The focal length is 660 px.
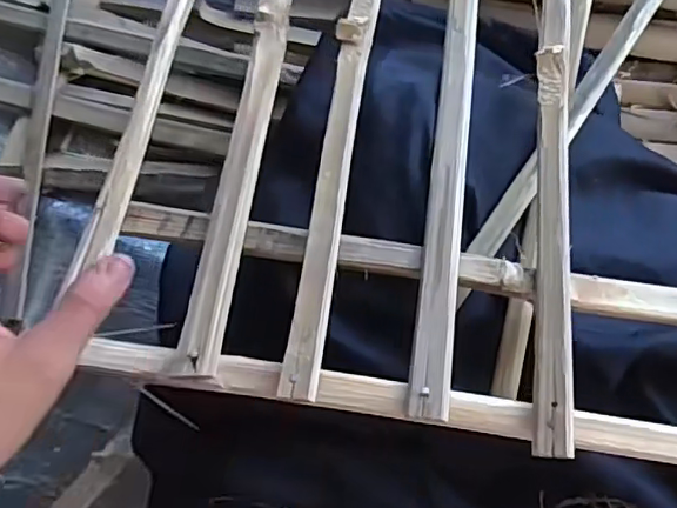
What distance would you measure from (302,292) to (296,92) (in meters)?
0.18

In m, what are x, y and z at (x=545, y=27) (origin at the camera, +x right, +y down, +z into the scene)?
(0.131, -0.143, 0.388)

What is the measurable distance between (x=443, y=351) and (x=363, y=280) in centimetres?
6.3

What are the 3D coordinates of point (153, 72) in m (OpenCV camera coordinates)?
(-0.110, -0.116, 0.448)

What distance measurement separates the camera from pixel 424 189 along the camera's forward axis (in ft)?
1.22

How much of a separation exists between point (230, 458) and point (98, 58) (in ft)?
1.53

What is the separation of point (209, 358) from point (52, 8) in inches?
19.97

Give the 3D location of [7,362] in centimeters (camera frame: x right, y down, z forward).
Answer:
(-12.5, 4.1, 30.6)

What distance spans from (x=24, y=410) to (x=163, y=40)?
0.25 metres

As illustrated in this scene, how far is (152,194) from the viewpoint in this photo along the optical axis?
27.74 inches

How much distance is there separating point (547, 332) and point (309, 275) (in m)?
0.12

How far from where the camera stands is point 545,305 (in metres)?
0.32

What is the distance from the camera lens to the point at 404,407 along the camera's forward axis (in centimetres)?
32.6

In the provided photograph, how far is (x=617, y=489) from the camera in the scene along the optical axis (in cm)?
37.3

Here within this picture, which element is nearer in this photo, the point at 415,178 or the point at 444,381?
the point at 444,381

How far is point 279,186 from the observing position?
0.45 metres

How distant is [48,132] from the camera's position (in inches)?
27.19

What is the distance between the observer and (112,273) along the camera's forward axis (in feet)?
1.07

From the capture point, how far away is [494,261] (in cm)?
34.5
